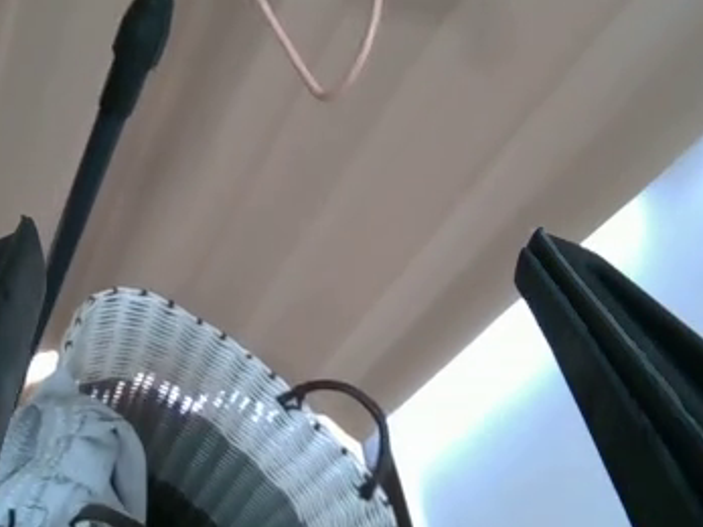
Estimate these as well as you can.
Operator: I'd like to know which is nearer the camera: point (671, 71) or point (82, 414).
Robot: Point (82, 414)
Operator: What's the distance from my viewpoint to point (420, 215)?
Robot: 1054 millimetres
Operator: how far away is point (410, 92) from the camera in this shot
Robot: 902 millimetres
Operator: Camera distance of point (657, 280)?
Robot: 967 millimetres
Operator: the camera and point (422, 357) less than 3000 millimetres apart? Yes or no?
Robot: Yes
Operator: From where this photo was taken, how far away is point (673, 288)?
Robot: 950 millimetres
